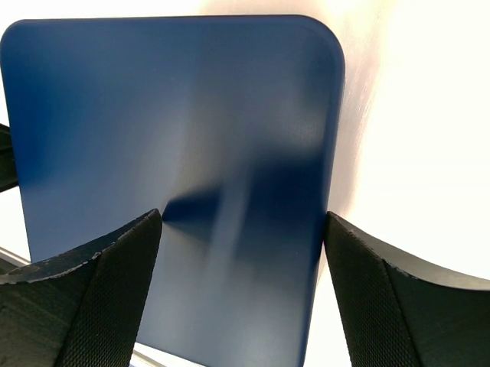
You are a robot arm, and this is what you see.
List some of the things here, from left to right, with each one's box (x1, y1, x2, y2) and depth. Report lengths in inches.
- black plastic part: [0, 124, 18, 192], 7.5 in
- dark blue square plate: [0, 16, 344, 367], 5.5 in

